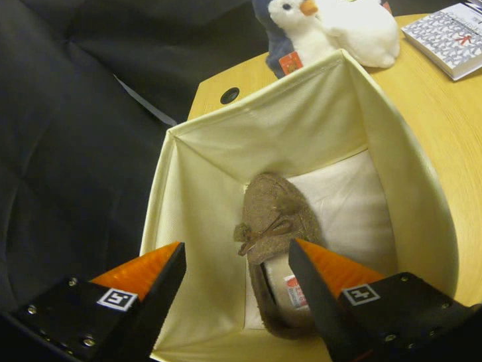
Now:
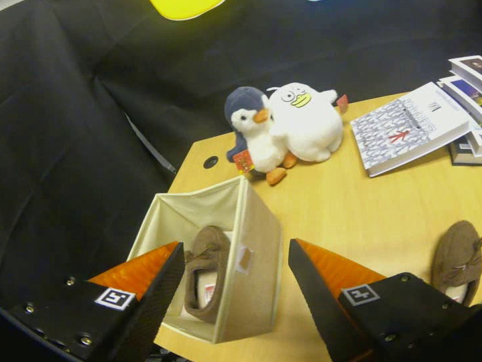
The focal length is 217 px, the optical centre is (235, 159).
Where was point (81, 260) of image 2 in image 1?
[90, 256]
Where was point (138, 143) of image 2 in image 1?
[132, 102]
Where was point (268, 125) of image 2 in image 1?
[315, 21]
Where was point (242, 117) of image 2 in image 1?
[284, 5]
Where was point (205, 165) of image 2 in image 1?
[222, 100]
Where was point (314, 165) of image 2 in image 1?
[379, 72]
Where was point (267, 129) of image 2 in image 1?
[317, 25]
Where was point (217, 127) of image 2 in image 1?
[229, 59]
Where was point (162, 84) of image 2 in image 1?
[151, 22]
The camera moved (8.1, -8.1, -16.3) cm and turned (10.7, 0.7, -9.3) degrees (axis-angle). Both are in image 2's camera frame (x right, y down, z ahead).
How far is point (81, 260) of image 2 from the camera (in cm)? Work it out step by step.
Match in image 1: (90, 256)
Lens distortion: too large to triangulate
Estimated depth ≈ 63.5 cm
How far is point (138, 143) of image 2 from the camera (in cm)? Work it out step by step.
Match in image 1: (132, 102)
Lens distortion: too large to triangulate
Estimated depth ≈ 94.3 cm
